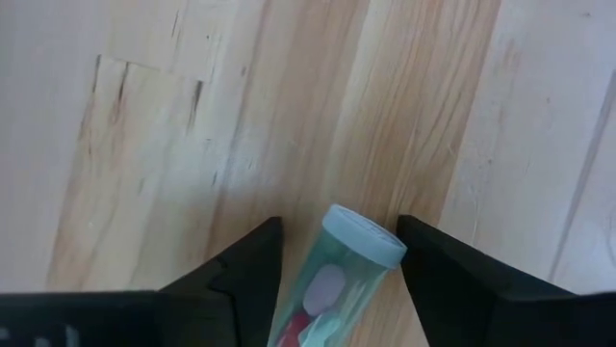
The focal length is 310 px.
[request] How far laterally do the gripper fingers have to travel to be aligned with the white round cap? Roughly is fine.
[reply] right by 4 mm
